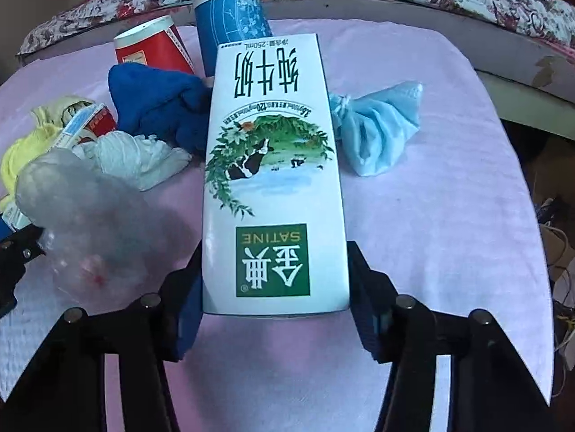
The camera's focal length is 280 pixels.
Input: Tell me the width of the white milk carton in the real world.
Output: 51 millimeters.
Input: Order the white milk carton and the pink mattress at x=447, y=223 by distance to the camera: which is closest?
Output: The white milk carton.
